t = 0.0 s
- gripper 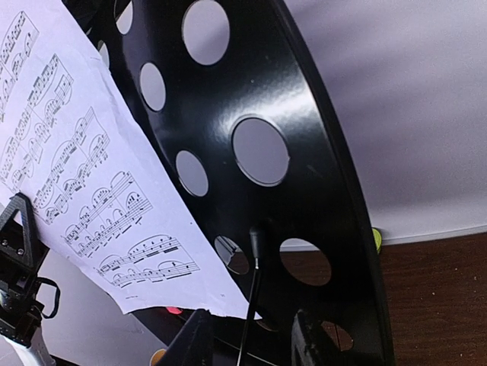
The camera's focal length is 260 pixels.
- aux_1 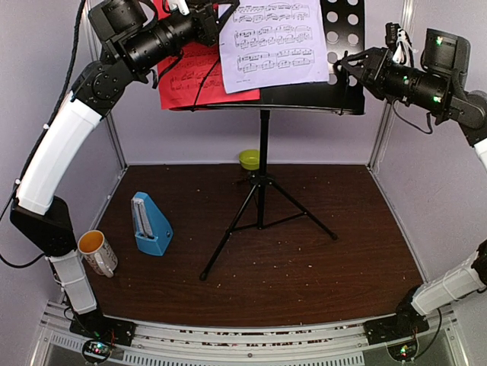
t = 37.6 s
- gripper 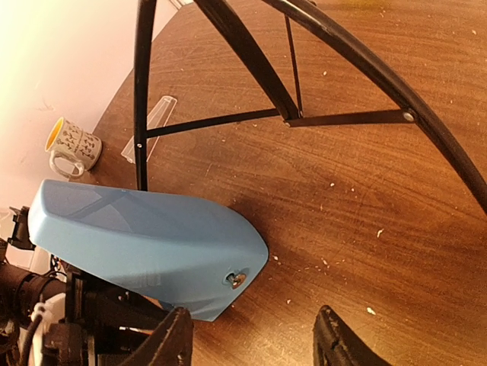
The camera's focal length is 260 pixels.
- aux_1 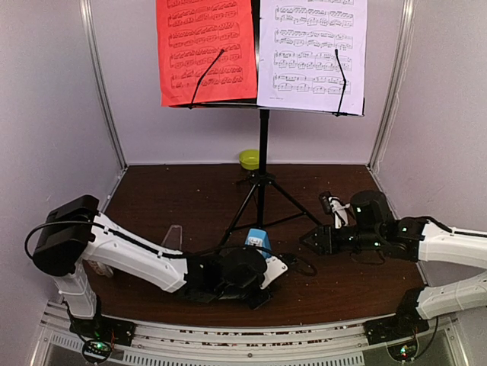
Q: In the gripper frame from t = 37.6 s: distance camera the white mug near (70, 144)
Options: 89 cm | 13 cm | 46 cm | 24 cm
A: 46 cm
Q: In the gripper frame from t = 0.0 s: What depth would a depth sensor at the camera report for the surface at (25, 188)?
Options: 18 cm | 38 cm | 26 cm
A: 18 cm
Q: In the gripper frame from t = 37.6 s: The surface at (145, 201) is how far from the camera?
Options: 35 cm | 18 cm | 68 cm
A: 18 cm
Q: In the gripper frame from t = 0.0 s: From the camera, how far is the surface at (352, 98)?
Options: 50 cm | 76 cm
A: 50 cm
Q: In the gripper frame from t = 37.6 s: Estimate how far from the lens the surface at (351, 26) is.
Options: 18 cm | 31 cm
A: 31 cm
